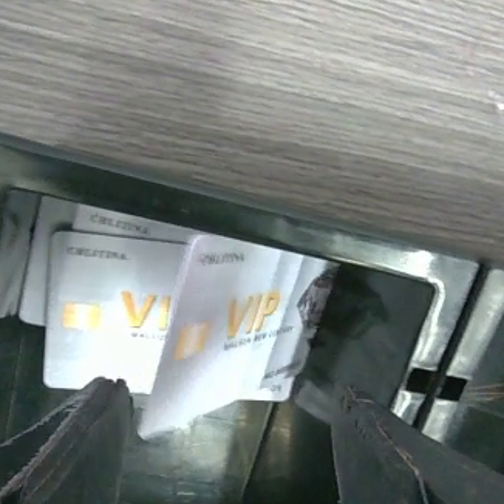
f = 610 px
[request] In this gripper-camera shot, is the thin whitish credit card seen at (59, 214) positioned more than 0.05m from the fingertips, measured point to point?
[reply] Yes.
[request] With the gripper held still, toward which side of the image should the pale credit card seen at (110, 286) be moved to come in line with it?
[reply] Right.
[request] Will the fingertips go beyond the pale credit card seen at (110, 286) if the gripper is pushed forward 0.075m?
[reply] Yes.
